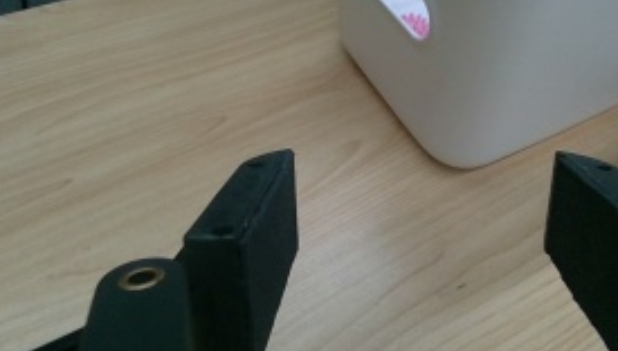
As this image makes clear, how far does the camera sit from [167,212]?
298 mm

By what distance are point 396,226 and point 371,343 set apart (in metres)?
0.07

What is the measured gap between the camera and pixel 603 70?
265 millimetres

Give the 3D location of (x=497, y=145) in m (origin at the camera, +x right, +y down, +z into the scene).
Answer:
(0.114, -0.018, 0.283)

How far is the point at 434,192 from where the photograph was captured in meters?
0.30

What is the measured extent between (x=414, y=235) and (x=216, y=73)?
18.6 cm

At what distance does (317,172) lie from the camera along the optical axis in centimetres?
31.2

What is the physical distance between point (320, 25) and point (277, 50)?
0.04 metres

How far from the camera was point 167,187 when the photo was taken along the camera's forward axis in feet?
1.01

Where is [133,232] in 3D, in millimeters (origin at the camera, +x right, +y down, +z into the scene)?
(-97, 32, 291)

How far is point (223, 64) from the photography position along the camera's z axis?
368mm

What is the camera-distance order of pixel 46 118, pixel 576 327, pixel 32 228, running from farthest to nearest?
pixel 46 118 → pixel 32 228 → pixel 576 327

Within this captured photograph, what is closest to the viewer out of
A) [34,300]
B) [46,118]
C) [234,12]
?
[34,300]

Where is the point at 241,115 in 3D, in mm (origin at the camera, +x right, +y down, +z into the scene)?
(-44, -40, 339)

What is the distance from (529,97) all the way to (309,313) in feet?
0.54

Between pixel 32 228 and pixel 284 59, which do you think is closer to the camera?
pixel 32 228

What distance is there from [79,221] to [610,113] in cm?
36.1

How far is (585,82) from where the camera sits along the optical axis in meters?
0.27

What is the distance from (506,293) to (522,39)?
0.14m

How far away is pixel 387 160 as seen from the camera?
0.32 meters

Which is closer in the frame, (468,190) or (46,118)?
(468,190)

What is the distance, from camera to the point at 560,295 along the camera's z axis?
0.851ft

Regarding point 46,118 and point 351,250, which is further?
point 46,118
